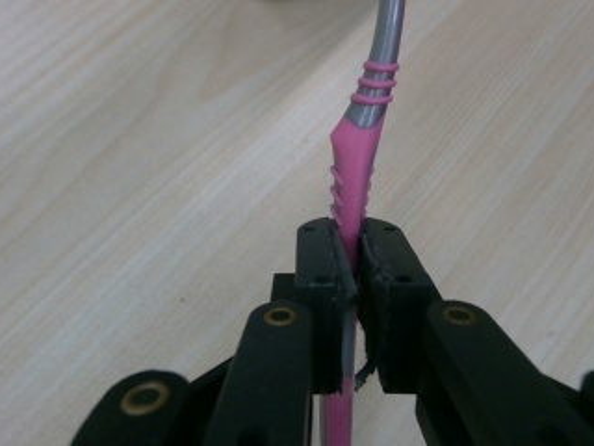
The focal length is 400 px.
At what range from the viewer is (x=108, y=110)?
0.584 ft

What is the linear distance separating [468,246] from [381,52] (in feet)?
0.39

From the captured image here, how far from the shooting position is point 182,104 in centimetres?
18.2

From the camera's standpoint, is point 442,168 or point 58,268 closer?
point 58,268

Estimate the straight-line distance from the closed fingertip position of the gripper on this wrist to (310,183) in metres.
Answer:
0.07

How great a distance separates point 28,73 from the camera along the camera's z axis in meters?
0.18

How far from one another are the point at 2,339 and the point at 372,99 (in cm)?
15.6

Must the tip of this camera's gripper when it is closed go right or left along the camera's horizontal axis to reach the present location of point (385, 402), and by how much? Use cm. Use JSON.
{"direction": "right", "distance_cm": 2.0}

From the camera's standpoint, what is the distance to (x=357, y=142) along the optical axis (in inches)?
3.49

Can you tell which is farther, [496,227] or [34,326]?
[496,227]

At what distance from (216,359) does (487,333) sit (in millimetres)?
117

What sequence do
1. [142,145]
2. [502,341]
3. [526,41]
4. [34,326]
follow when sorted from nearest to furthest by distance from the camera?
1. [502,341]
2. [34,326]
3. [142,145]
4. [526,41]

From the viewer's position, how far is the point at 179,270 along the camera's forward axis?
0.537 ft

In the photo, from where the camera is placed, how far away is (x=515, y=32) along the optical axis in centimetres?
21.0

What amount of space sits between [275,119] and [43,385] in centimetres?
13.9

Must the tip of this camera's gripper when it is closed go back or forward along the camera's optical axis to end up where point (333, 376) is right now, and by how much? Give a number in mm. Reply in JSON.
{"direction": "back", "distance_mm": 36}

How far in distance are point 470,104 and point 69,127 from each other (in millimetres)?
186

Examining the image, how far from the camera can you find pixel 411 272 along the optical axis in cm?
7.8

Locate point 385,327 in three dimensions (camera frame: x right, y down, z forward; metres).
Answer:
(0.017, 0.020, 0.075)

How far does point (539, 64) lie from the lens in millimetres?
206

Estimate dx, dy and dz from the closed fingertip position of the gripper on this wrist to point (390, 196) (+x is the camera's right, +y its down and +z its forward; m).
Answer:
(0.027, -0.019, 0.069)

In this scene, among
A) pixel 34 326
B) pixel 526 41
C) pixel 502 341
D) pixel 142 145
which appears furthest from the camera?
pixel 526 41

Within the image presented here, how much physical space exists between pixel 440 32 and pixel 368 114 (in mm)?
152

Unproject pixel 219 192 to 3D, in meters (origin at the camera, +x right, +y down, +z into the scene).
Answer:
(-0.033, -0.013, 0.173)

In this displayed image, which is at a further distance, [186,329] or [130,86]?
[130,86]

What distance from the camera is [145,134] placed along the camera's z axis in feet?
0.58

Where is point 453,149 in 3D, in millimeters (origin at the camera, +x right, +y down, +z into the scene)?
(76, -35, 190)
